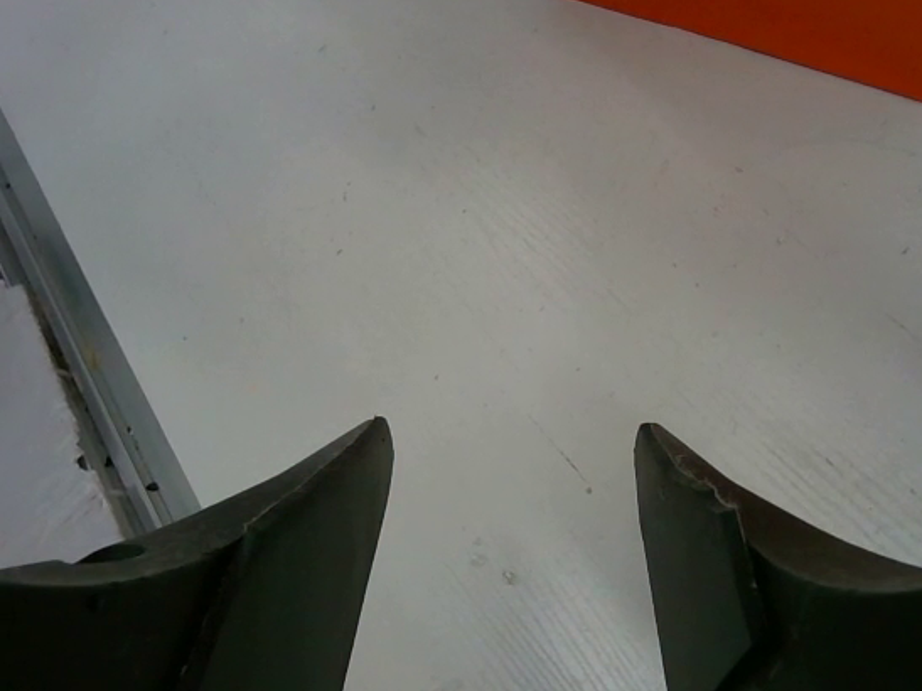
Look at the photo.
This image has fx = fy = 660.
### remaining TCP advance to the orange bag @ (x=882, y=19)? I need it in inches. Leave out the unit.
7.1

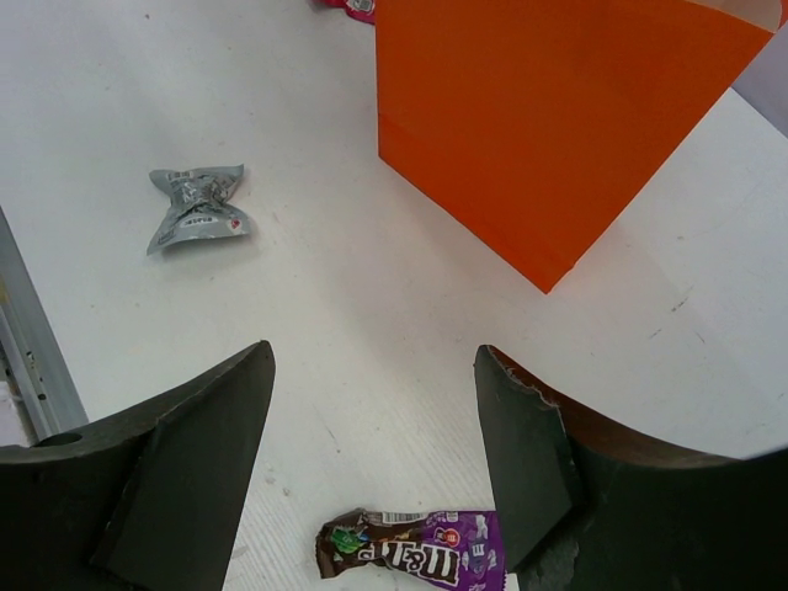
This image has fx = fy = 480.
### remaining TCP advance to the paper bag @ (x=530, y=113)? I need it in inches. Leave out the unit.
7.2

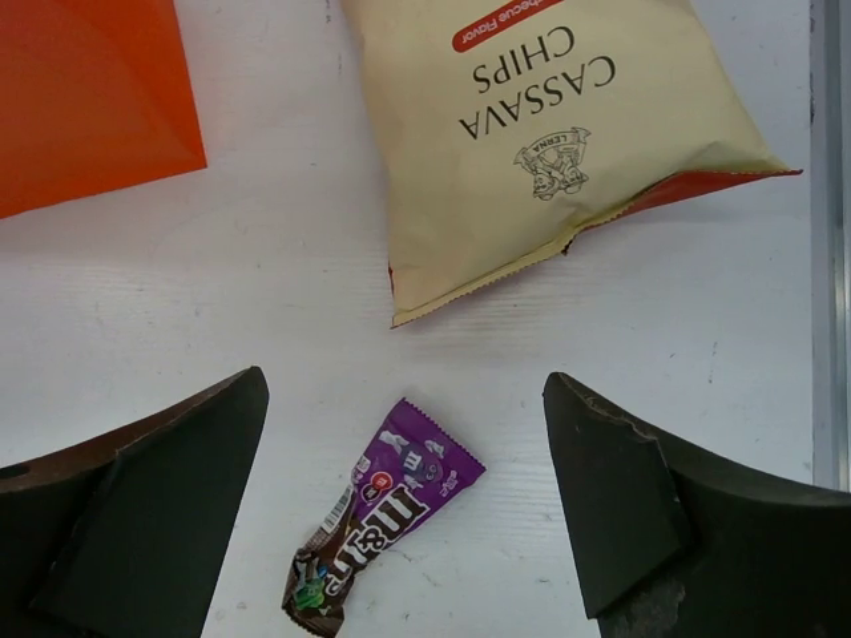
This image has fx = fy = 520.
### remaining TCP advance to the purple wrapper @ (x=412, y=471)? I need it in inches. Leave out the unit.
1.4

